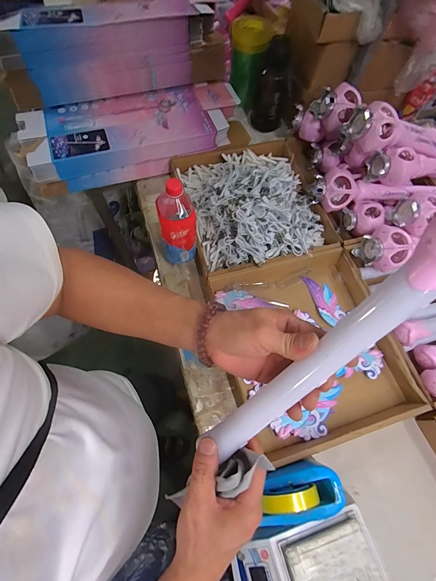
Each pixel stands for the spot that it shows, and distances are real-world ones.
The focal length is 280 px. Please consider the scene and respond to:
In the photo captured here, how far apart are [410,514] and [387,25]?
39.50 inches

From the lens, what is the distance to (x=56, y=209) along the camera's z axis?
3.678ft

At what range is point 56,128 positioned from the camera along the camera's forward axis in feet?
2.37

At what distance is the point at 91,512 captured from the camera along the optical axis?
264 mm

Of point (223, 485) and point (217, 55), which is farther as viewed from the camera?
point (217, 55)

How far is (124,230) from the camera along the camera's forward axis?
3.399 ft

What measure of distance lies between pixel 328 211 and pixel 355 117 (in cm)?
21.1

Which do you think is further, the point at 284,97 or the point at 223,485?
the point at 284,97

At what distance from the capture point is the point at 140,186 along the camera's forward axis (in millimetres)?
788

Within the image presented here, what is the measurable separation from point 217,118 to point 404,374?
2.585ft

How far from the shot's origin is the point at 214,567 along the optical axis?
0.23 m

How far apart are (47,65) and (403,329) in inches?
40.79

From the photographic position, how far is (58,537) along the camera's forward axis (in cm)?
23.0

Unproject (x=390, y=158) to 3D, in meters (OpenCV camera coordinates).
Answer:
(0.410, -0.315, 0.664)

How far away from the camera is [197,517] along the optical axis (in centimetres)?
24.0

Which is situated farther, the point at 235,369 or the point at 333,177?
the point at 333,177

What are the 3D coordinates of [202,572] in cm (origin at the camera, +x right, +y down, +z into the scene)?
(-1.3, 23.5, 23.2)

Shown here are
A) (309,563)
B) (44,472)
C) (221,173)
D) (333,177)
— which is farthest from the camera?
(221,173)

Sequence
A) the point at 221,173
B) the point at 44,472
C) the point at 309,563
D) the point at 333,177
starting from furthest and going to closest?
the point at 221,173 → the point at 333,177 → the point at 309,563 → the point at 44,472

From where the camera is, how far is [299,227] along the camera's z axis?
2.218 ft

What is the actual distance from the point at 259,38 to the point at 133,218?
0.68 metres

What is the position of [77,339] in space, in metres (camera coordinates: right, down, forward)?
(-0.609, 0.213, 1.208)

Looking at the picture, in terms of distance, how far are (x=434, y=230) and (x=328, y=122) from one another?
2.138ft
